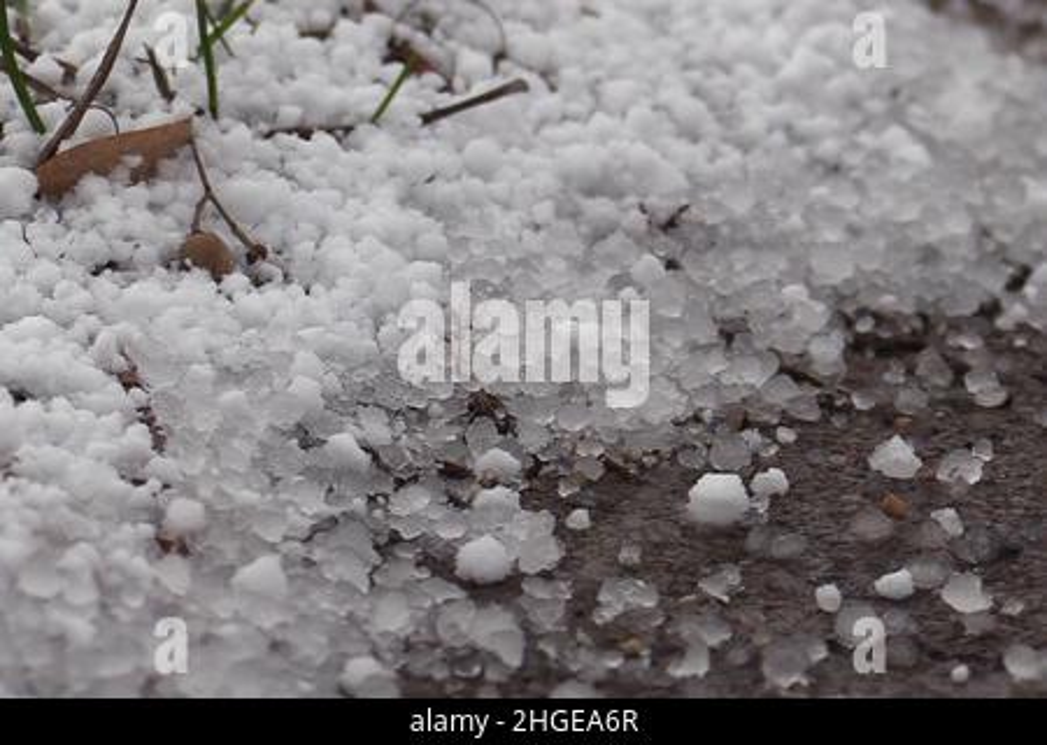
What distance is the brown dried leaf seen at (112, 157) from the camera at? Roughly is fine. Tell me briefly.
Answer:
39 centimetres from the camera.
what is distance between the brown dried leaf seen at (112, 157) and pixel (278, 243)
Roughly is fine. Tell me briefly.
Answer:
approx 3 centimetres
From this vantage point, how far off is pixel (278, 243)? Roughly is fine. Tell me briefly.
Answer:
Its depth is about 39 centimetres.
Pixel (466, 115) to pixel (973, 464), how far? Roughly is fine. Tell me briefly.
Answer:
The distance is about 13 centimetres.
